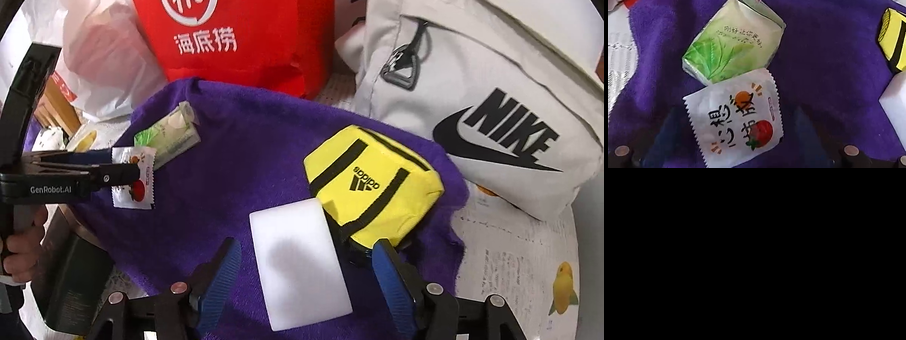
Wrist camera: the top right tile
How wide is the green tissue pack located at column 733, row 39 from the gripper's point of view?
5.2cm

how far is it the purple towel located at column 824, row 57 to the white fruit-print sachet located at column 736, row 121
11.0cm

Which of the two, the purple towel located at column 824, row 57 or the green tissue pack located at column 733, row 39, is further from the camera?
the purple towel

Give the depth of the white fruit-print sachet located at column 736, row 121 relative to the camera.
12.8cm

